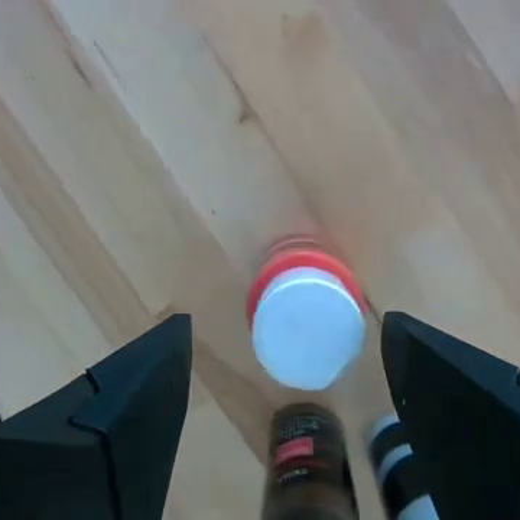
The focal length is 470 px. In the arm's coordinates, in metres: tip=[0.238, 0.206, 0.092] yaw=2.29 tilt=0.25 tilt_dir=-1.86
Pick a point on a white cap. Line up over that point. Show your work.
White cap: pixel (308, 319)
Where the gripper would land: (299, 332)
Gap right in the image ~ 0.002 m
Gap up in the image ~ 0.002 m
Image right, in the arm's axes = (cos(yaw), sin(yaw)) = (cos(2.29), sin(2.29)) = (-0.659, 0.752)
Image up, in the arm's axes = (-sin(yaw), cos(yaw)) = (-0.752, -0.659)
Move = gap right * image right + gap up * image up = 0.002 * (-0.659, 0.752) + 0.002 * (-0.752, -0.659) = (-0.003, 0.000) m
Goal = tip + move = (0.238, 0.206) + (-0.003, 0.000) = (0.235, 0.206) m
Length of the move = sqrt((-0.003)**2 + 0.000**2) = 0.003 m
Already lined up (within 0.02 m)? 0.003 < 0.02, so yes
